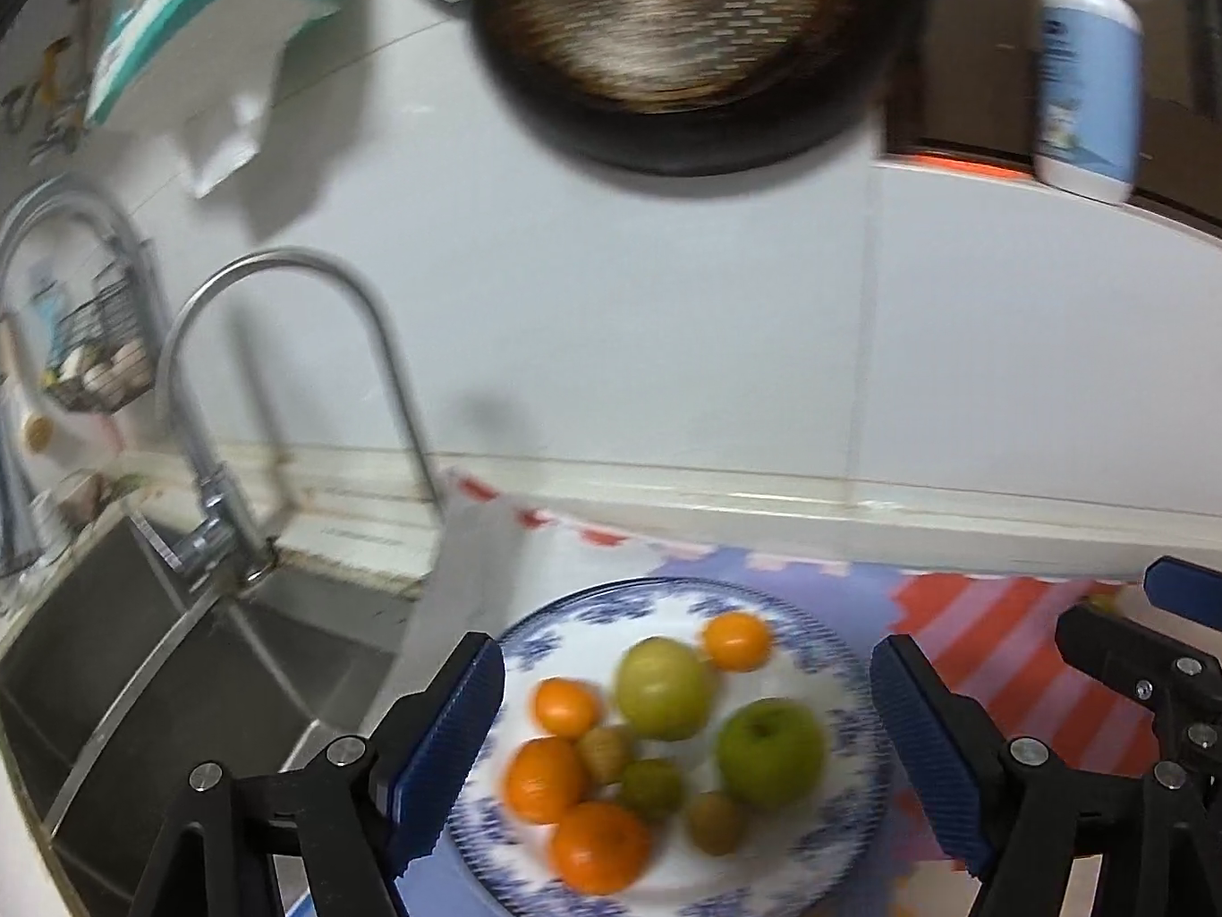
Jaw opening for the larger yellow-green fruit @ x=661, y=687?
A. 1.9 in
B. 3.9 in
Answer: A
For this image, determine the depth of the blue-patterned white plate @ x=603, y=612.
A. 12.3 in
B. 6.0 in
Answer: A
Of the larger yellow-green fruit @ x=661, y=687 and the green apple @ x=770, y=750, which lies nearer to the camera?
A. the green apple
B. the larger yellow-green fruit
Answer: A
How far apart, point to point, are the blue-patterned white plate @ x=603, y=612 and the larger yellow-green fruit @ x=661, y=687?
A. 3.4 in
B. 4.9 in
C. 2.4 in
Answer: A
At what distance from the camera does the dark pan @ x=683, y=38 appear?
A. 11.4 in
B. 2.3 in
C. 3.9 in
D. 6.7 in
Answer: D
